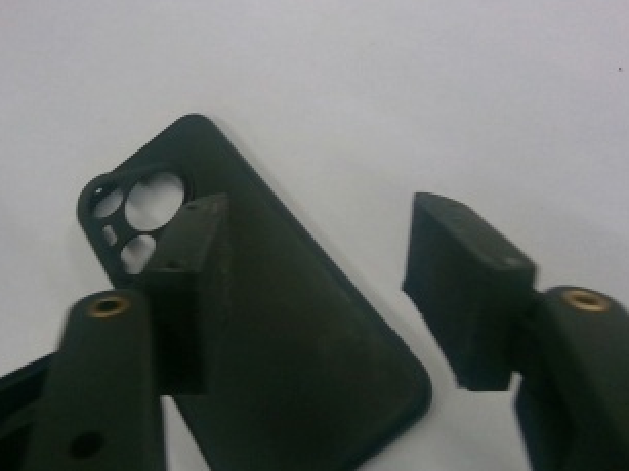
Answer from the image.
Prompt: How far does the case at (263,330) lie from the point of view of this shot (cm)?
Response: 15.8 cm

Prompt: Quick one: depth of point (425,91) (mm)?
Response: 195 mm

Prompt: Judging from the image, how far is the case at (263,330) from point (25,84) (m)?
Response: 0.228 m

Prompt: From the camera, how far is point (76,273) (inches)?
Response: 7.8 in

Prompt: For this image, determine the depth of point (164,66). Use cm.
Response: 23.9 cm

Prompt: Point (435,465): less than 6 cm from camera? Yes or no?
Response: no

